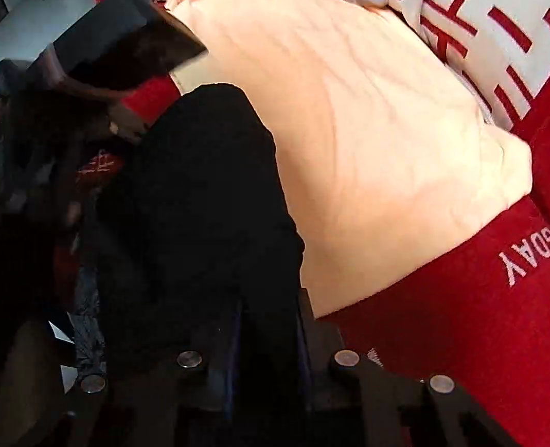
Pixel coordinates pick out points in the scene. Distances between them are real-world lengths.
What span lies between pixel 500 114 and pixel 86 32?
0.455 metres

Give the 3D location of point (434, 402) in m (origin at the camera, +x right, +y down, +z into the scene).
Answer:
(0.040, 0.044, 0.062)

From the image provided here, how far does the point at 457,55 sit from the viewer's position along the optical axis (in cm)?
35.8

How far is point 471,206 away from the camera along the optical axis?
26.4 cm

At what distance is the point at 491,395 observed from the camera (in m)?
0.168

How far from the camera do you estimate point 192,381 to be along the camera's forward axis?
72mm

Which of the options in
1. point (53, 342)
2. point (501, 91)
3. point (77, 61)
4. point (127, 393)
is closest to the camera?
point (127, 393)

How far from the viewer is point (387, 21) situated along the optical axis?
0.401 m

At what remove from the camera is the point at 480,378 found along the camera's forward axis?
0.175m

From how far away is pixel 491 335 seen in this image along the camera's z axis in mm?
195

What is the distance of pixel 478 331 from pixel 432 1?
1.465 ft

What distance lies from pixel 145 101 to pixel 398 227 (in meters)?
0.272

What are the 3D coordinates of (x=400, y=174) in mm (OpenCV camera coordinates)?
(114, -44, 269)

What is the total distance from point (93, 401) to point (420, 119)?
0.356 meters

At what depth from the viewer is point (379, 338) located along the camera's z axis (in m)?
0.190

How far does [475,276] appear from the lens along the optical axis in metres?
0.225

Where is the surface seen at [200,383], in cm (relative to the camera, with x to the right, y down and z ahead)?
(-1.9, 4.1, 7.2)

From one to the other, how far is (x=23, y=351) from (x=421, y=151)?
1.417 feet

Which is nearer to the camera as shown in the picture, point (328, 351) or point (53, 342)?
point (328, 351)

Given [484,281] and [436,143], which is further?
[436,143]

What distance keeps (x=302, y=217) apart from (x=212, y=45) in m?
0.248

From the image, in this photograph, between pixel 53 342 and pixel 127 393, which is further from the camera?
pixel 53 342

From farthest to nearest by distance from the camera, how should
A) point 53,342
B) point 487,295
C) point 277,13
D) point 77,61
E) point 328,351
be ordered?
point 277,13, point 53,342, point 487,295, point 77,61, point 328,351
